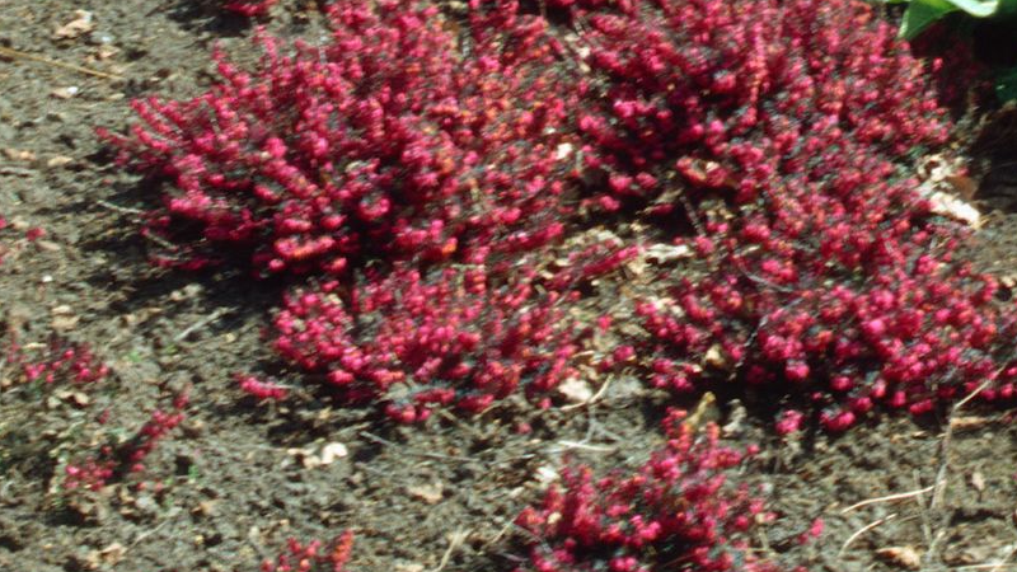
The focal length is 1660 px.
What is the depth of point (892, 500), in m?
4.148
